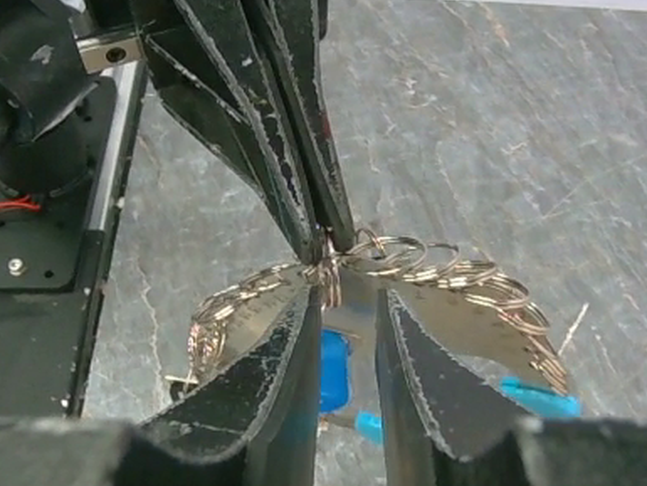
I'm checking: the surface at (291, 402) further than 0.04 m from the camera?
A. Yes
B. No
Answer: A
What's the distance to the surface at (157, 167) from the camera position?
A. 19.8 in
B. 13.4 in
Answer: A
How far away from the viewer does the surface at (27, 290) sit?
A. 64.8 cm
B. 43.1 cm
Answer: B
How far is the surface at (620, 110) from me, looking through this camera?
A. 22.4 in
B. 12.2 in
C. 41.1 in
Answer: A
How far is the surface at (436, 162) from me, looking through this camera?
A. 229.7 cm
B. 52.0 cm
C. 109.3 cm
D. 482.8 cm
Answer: B
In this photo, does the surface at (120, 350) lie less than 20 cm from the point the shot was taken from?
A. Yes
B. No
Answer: B
